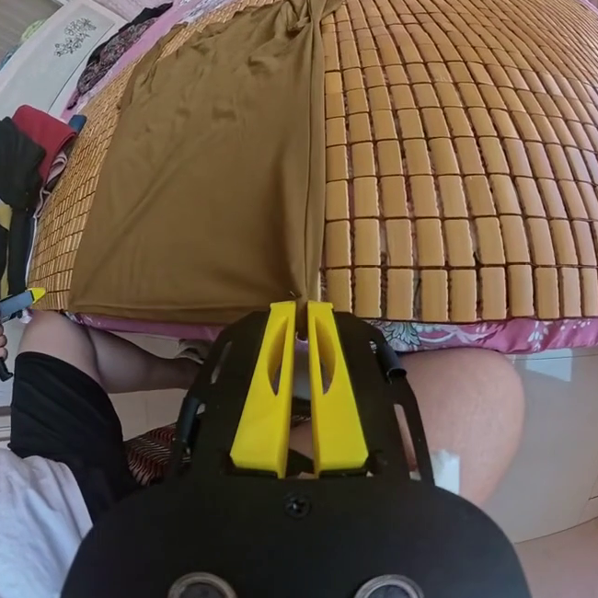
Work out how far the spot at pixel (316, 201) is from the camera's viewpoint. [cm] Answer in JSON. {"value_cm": 20.5}
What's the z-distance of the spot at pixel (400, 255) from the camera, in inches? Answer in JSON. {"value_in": 7.1}
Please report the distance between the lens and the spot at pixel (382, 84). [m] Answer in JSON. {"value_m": 0.202}
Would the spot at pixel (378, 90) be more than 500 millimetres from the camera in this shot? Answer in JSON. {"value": false}
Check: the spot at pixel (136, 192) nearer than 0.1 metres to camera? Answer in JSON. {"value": false}
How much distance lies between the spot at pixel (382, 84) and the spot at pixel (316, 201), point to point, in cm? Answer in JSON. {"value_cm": 15.5}
